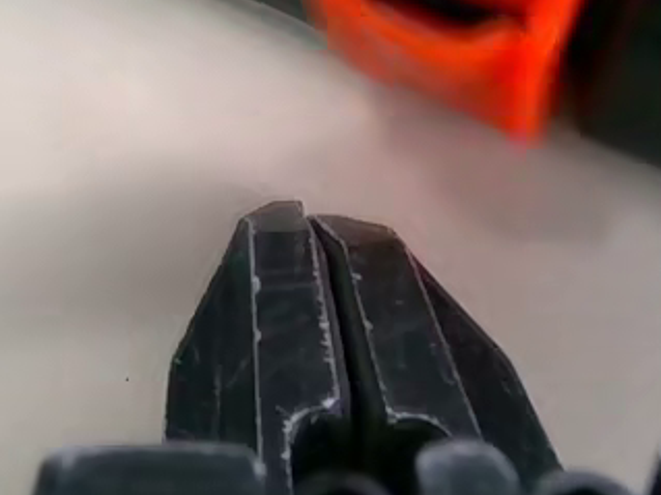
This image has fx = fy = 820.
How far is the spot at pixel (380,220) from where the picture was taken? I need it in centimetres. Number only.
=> 11
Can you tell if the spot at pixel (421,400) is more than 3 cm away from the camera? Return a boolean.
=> True
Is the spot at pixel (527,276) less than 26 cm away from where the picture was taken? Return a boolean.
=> True
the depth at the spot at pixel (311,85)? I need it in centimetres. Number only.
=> 12
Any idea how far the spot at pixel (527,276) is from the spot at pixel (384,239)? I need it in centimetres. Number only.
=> 3
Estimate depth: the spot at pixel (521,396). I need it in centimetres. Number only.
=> 7
